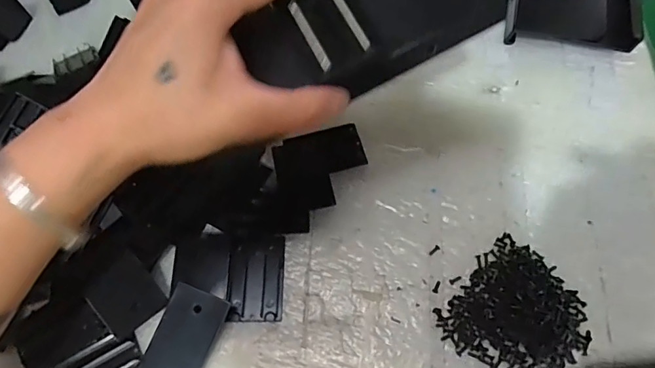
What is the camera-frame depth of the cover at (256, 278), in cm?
30.6
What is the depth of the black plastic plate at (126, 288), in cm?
29.3
